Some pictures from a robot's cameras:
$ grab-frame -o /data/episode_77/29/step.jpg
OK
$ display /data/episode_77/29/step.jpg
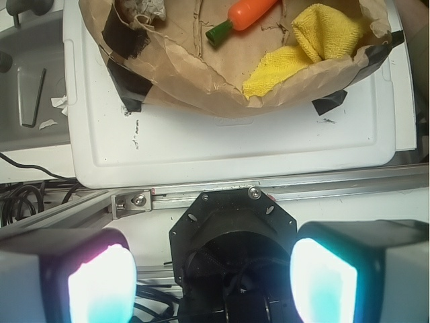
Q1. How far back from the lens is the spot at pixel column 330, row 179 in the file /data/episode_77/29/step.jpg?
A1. 285 mm

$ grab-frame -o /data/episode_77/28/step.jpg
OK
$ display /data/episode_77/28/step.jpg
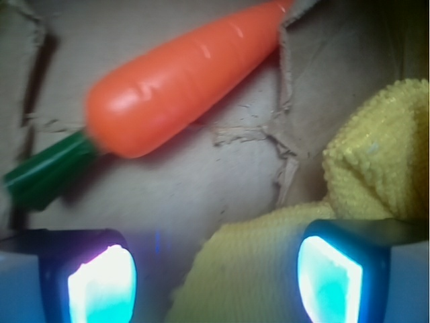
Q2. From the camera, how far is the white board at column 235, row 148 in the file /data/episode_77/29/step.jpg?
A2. 288 mm

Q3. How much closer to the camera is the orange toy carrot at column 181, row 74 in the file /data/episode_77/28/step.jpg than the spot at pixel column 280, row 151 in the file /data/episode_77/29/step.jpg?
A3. 217 mm

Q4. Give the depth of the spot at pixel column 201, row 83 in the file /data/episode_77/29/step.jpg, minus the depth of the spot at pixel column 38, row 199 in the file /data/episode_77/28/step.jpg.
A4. 86 mm

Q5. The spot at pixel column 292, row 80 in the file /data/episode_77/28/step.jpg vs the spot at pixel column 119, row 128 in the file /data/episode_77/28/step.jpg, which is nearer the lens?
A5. The spot at pixel column 119, row 128 in the file /data/episode_77/28/step.jpg

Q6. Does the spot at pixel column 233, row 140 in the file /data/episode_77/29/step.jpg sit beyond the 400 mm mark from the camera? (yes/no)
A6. No

